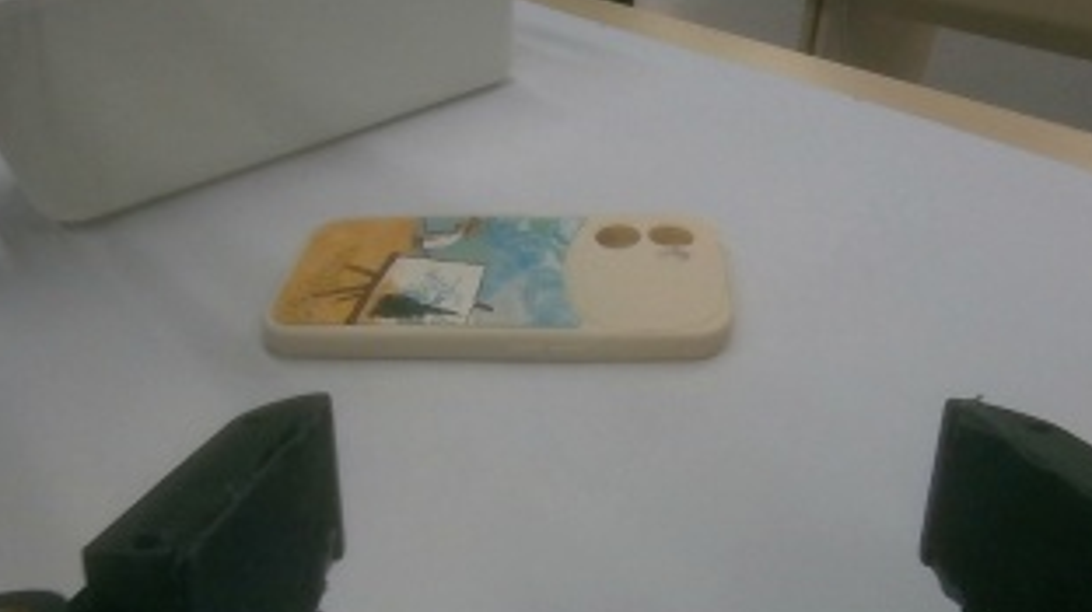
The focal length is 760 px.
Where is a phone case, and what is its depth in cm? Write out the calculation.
Pixel: (432, 288)
Edges: (285, 288), (729, 288)
Span in the image = 729 − 285 = 444 px
True span ≈ 16.2 cm
Depth = focal length × true span / span in the image = 760 × 16.2 / 444 = 27.7 cm
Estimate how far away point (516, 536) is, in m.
0.210
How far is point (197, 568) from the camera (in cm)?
6.4
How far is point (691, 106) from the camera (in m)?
0.412
